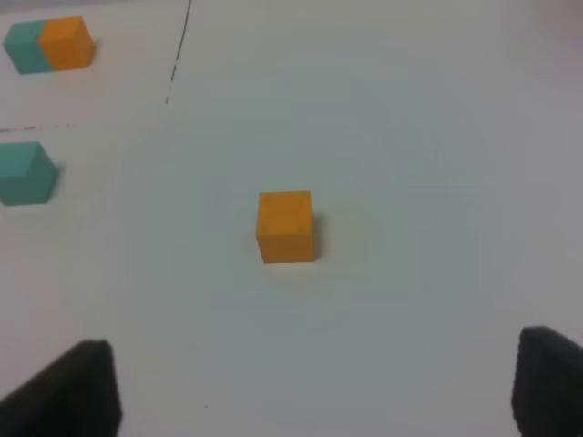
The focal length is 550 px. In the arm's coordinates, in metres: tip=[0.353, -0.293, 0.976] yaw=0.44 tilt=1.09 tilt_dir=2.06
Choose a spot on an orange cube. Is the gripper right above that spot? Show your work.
Orange cube: pixel (284, 227)
Where the gripper would land: below the image
Offset right in the image ≈ -0.029 m
Offset up in the image ≈ 0.202 m
Image right, in the arm's axes = (cos(yaw), sin(yaw)) = (cos(0.44), sin(0.44)) = (0.905, 0.426)
Image up, in the arm's axes = (-sin(yaw), cos(yaw)) = (-0.426, 0.905)
Move = offset right × image right + offset up × image up = -0.029 × (0.905, 0.426) + 0.202 × (-0.426, 0.905) = (-0.112, 0.170) m
New position = tip + move = (0.353, -0.293) + (-0.112, 0.170) = (0.241, -0.123) m
Length of the move = √((-0.112)² + 0.170²) = 0.204 m
Lined up (within 0.02 m)? 0.204 ≥ 0.02, so no
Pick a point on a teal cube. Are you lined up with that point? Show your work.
Teal cube: pixel (26, 174)
Where the gripper would land: below the image
Offset right in the image ≈ -0.245 m
Offset up in the image ≈ 0.275 m
Image right, in the arm's axes = (cos(yaw), sin(yaw)) = (cos(0.44), sin(0.44)) = (0.905, 0.426)
Image up, in the arm's axes = (-sin(yaw), cos(yaw)) = (-0.426, 0.905)
Move = offset right × image right + offset up × image up = -0.245 × (0.905, 0.426) + 0.275 × (-0.426, 0.905) = (-0.339, 0.145) m
New position = tip + move = (0.353, -0.293) + (-0.339, 0.145) = (0.014, -0.148) m
Length of the move = √((-0.339)² + 0.145²) = 0.369 m
Lined up (within 0.02 m)? 0.369 ≥ 0.02, so no
